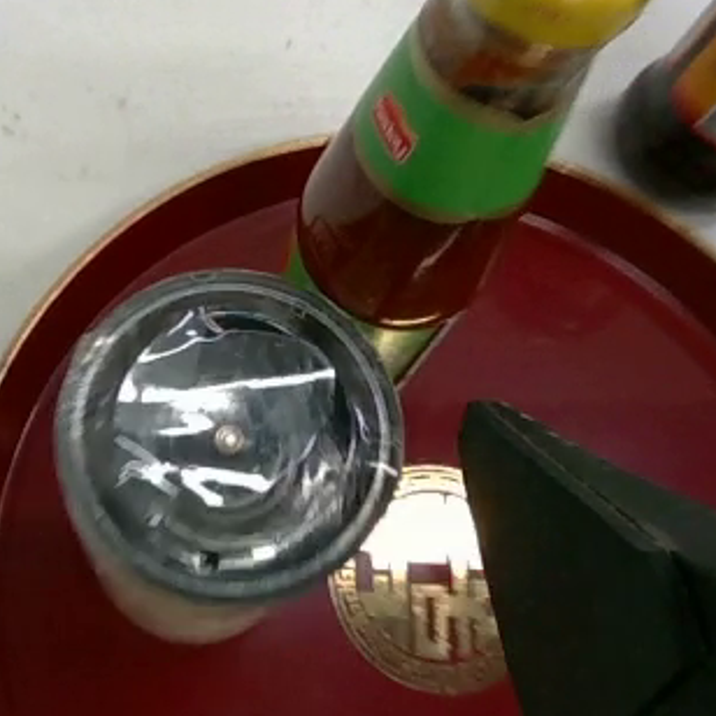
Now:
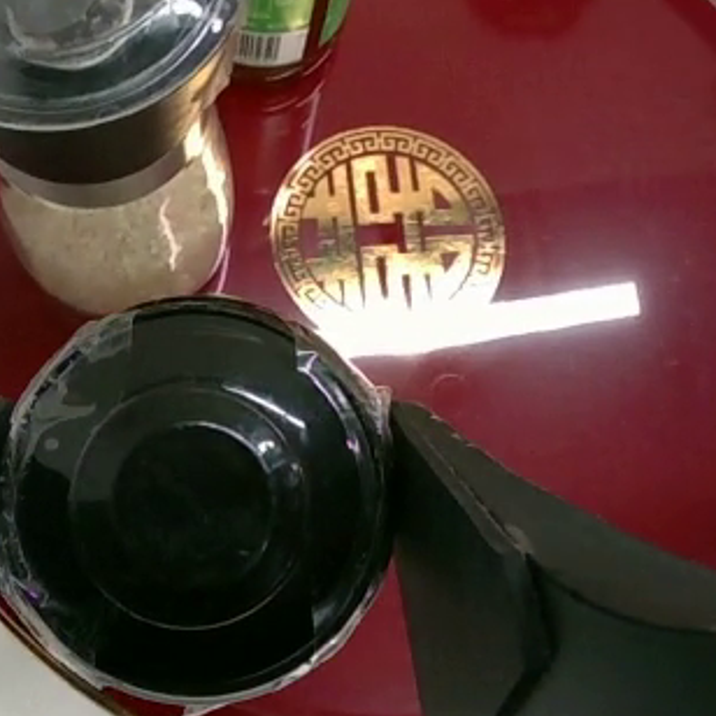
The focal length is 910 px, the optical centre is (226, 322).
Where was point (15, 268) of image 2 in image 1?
[86, 572]
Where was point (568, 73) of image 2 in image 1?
[609, 431]
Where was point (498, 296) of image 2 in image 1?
hidden
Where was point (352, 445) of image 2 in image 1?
moved
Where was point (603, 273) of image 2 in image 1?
hidden
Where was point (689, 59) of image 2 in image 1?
out of view
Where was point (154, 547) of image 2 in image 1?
moved
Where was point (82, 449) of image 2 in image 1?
moved
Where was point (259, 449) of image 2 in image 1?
out of view
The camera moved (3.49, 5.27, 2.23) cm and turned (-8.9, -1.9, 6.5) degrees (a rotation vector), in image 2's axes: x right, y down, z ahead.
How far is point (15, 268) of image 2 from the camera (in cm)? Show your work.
Match in image 1: (86, 572)
Lens distortion: small
With the camera's turn undone = (86, 572) rotated by (8.9, 1.9, -6.5) degrees = (141, 437)
Shift in y = 437 - 268 = 169 px
Pixels from centre = 437 - 322 = 115 px
Depth = (focal length × move down - pixels from centre × move ahead) / shift = (910 × 5.27 - 115 × 2.23) / 169 = (4795.7 - 256.45) / 169 = 4539.25 / 169 = 26.9 cm
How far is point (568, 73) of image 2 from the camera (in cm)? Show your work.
Match in image 1: (609, 431)
Lens distortion: small
With the camera's turn undone = (609, 431) rotated by (8.9, 1.9, -6.5) degrees = (646, 244)
Shift in y = 244 - 73 = 171 px
Pixels from centre = 244 - 322 = -78 px
Depth = (focal length × move down - pixels from centre × move ahead) / shift = (910 × 5.27 - (-78) × 2.23) / 171 = (4795.7 - (-173.94)) / 171 = 4969.64 / 171 = 29.1 cm
